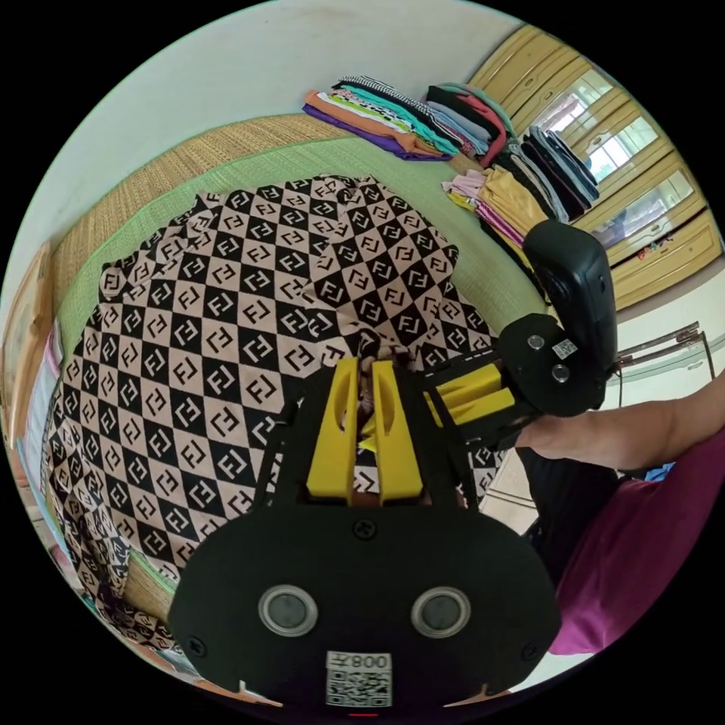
> Report the depth difference of the spot at (x=462, y=249) with respect to the spot at (x=257, y=284).
A) 0.160 m
B) 0.091 m
C) 0.051 m
A
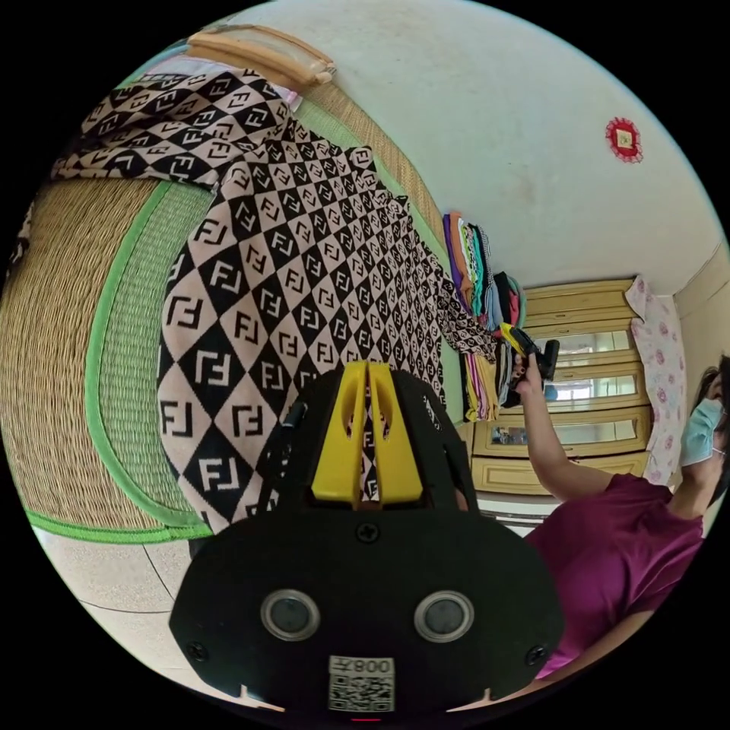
> Report the depth difference of the spot at (x=512, y=460) with respect to the spot at (x=302, y=225).
A) 1.353 m
B) 2.030 m
C) 0.902 m
A
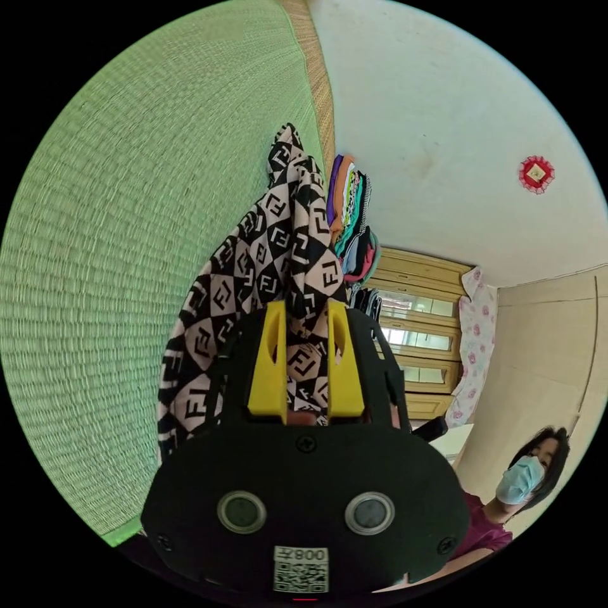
> Report the depth difference of the spot at (x=206, y=193) with respect to the spot at (x=146, y=273).
A) 0.038 m
B) 0.026 m
B
